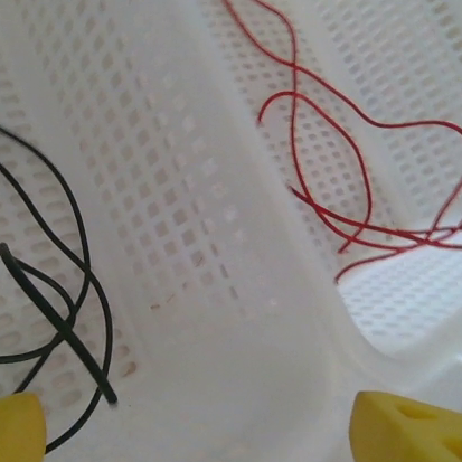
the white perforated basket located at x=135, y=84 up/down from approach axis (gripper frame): up: 0.054 m
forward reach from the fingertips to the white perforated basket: 0.145 m
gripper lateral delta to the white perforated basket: left: 0.027 m
